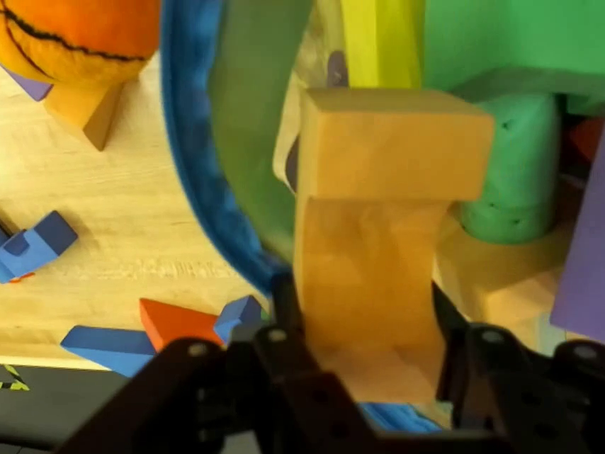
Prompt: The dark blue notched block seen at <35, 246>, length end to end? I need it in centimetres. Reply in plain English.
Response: In real life, the dark blue notched block seen at <35, 246> is about 8 cm long.

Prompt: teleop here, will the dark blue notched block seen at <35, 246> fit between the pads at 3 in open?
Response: Yep

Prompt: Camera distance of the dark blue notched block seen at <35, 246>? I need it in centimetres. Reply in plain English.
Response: The distance from the camera to the dark blue notched block seen at <35, 246> is 52 cm.

